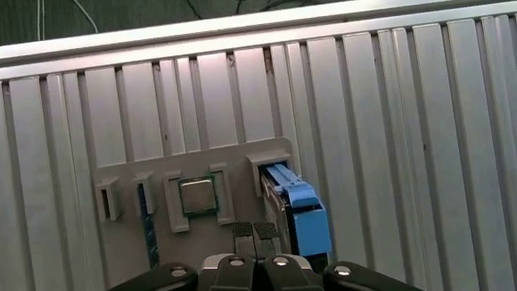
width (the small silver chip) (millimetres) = 35
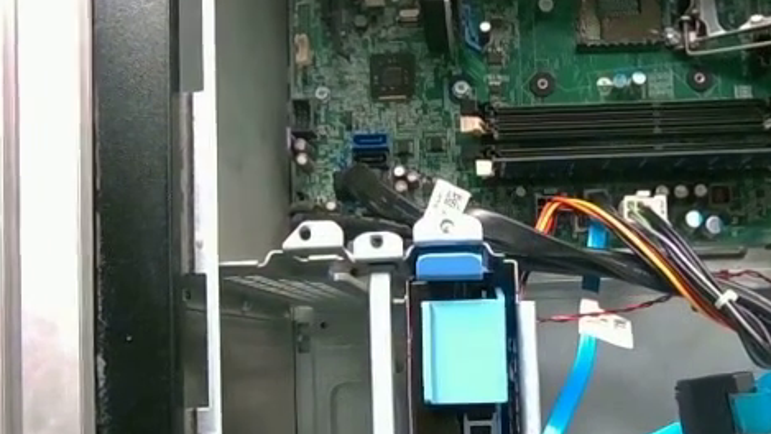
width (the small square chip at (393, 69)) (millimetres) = 21
